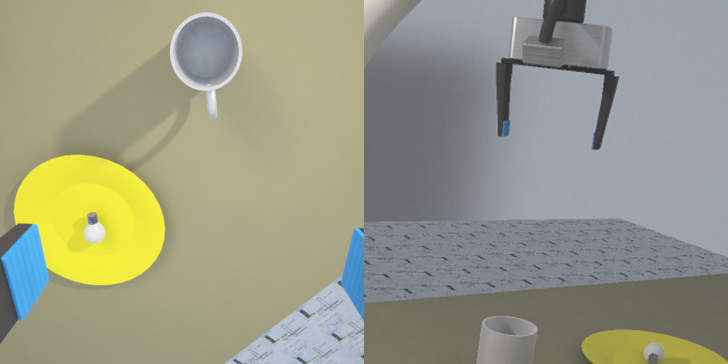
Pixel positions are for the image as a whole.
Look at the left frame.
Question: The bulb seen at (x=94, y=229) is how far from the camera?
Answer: 45.4 centimeters

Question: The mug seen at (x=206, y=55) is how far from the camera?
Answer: 37.3 centimeters

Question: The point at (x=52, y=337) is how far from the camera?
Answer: 59.1 centimeters

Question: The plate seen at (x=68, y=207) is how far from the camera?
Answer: 47.1 centimeters

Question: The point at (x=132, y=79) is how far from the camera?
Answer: 39.5 centimeters

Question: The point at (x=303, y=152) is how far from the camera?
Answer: 41.5 centimeters

